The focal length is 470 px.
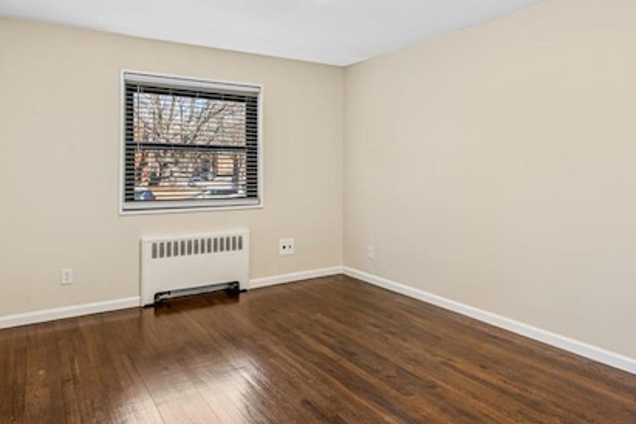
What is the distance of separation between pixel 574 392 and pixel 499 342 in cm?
74

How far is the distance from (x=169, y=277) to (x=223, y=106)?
5.54ft

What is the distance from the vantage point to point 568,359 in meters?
2.90

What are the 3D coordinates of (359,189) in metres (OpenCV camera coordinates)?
(0.46, -0.25, 5.05)

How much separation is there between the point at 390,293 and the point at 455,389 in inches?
77.0

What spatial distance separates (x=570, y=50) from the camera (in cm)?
286

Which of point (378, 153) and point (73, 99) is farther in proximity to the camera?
point (378, 153)

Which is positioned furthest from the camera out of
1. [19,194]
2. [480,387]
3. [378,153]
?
[378,153]

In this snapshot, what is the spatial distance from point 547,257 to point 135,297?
133 inches

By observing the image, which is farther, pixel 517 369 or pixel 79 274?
pixel 79 274

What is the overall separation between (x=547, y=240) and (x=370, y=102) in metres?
2.41

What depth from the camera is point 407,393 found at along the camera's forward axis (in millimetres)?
2570

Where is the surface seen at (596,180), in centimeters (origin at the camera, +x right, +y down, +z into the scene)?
(176, -20, 279)

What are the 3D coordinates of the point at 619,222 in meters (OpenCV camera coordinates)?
(1.83, 0.06, 2.68)

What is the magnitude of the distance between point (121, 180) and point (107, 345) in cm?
142

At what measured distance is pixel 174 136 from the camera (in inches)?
176

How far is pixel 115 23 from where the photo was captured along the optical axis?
3771 mm

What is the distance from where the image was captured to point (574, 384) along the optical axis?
8.44 feet

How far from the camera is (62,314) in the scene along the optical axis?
4049 millimetres

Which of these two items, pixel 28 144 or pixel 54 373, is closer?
pixel 54 373

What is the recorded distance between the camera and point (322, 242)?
207 inches

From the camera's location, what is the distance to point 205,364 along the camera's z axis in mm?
3076

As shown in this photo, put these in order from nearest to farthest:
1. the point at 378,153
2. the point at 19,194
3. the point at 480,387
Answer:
the point at 480,387 → the point at 19,194 → the point at 378,153
